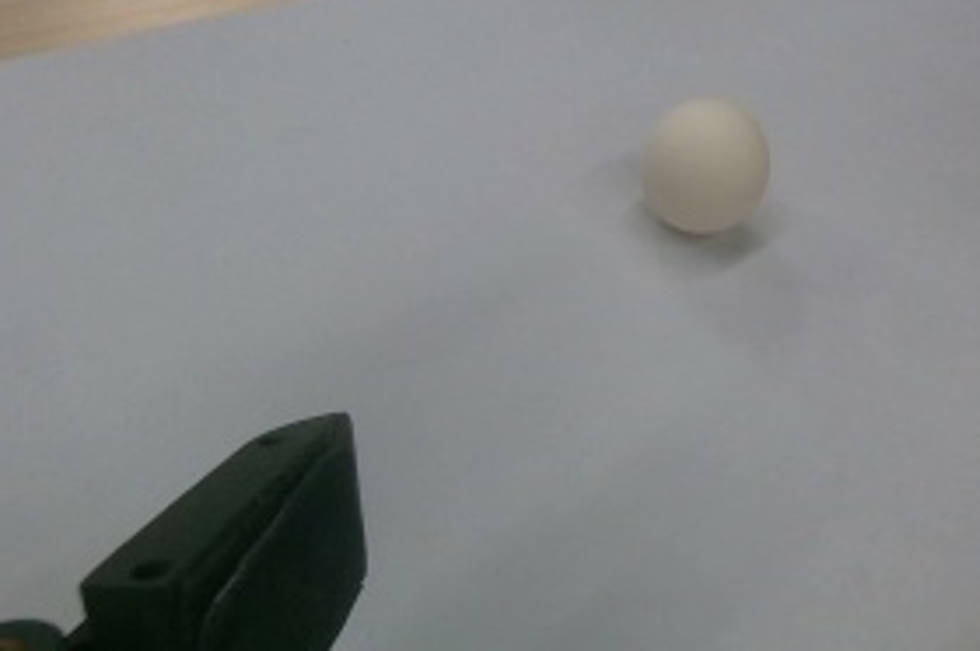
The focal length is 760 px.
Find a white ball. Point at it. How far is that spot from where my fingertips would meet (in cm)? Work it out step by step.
Where the fingertips would meet: pixel (668, 446), depth ~ 11.2 cm
White ball: pixel (708, 148), depth ~ 21.5 cm
Ahead = object depth - fingertip depth = 21.5 - 11.2 = 10.3 cm
Right of the fingertips ~ 2.1 cm
Down from the fingertips ~ -7.8 cm
Straight-line distance = sqrt(ahead**2 + right**2 + down**2) = sqrt(10.3**2 + 2.1**2 + (-7.8)**2) = 13.1 cm
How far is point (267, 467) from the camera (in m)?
0.072
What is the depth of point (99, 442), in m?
0.175
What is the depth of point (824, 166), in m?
0.273
